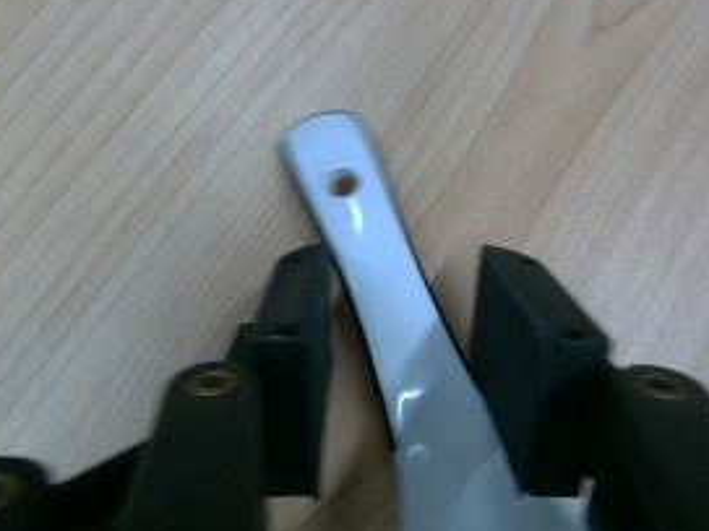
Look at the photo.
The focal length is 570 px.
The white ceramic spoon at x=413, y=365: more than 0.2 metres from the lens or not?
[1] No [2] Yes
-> [1]
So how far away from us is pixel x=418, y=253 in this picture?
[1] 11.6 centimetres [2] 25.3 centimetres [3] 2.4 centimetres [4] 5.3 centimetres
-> [1]
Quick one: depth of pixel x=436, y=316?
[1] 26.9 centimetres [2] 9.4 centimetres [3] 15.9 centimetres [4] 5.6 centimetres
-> [2]
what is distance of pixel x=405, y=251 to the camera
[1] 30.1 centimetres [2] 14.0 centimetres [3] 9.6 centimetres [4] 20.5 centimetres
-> [3]
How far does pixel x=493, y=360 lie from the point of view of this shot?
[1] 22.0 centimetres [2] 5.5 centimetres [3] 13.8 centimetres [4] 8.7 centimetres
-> [4]
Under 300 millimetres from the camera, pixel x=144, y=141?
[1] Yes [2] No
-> [1]
